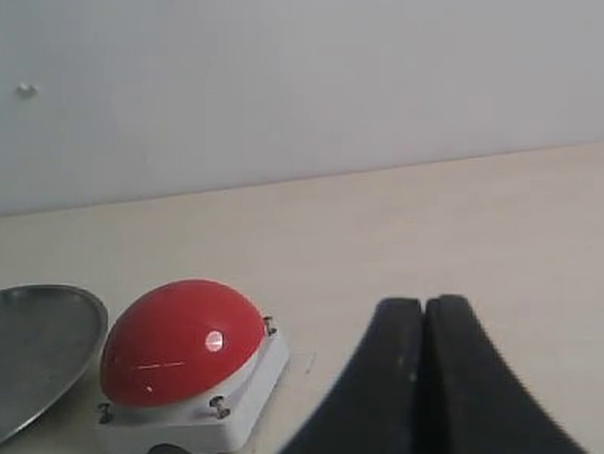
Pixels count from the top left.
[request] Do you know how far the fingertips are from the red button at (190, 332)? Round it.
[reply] 0.33 meters in a straight line.
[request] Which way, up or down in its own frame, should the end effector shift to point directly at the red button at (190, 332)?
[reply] It's down.
